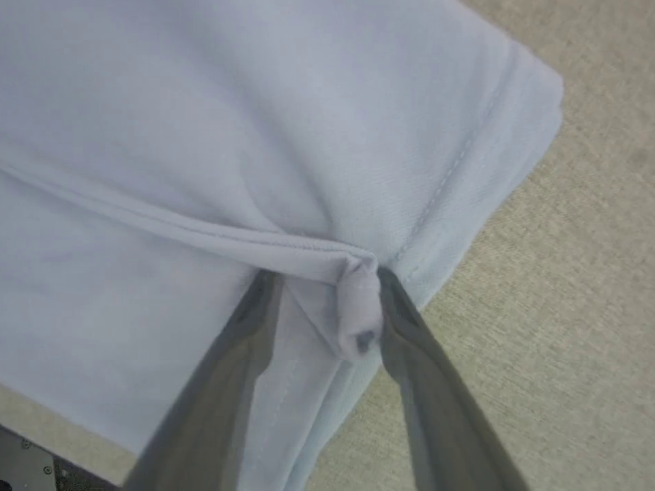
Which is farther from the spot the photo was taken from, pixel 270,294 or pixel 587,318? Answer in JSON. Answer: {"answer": "pixel 587,318"}
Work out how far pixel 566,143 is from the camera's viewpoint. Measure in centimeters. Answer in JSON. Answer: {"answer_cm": 11.3}
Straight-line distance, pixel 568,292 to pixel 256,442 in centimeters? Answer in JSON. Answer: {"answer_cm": 11.7}
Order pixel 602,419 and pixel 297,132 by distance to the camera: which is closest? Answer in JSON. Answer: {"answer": "pixel 297,132"}
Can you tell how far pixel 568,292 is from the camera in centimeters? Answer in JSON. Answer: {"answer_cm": 11.7}
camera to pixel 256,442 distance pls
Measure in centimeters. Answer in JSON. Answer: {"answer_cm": 11.2}
